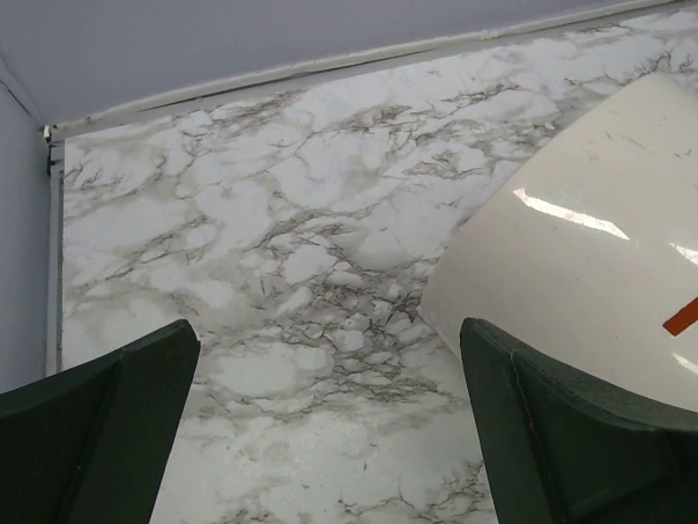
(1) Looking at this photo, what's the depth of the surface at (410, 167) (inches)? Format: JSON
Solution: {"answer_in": 21.0}
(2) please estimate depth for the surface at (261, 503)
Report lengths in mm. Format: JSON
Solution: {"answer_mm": 391}
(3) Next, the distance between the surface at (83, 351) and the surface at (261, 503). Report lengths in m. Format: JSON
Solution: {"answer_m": 0.237}
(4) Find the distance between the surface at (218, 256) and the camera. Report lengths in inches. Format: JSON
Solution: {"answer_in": 19.4}
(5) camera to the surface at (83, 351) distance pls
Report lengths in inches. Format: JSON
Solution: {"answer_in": 17.9}
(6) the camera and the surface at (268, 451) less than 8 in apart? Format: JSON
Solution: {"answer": false}
